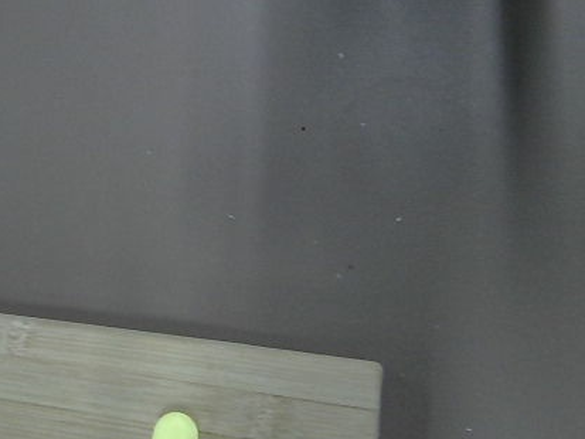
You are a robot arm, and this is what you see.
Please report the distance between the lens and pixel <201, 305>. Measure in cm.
33.8 centimetres
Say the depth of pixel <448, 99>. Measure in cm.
33.3 centimetres
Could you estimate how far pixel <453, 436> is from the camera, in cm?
31.5 centimetres
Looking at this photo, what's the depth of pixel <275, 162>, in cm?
34.1 centimetres
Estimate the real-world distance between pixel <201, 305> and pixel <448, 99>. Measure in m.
0.163 metres
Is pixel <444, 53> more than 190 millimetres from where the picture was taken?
yes
